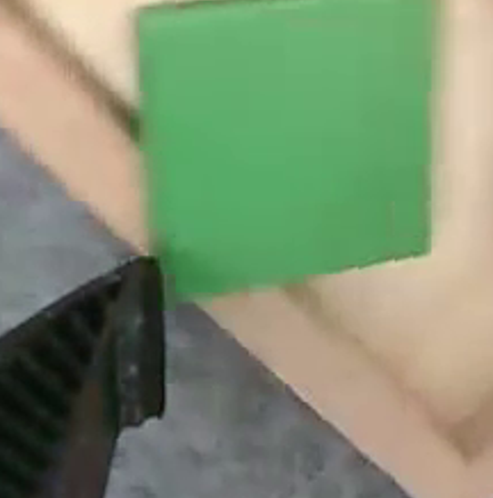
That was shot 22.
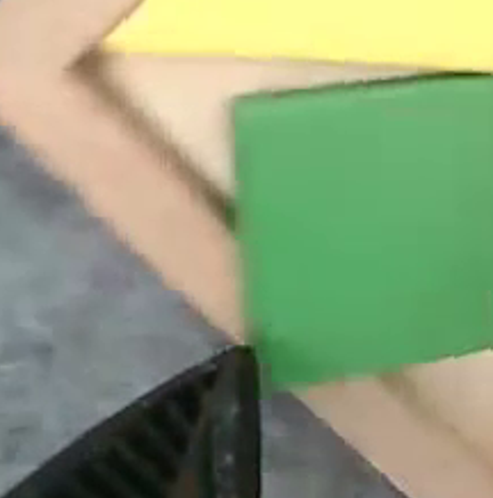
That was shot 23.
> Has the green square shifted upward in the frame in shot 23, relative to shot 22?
no
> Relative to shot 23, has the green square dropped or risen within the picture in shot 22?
risen
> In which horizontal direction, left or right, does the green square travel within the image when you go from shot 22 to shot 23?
right
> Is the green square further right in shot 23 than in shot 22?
yes
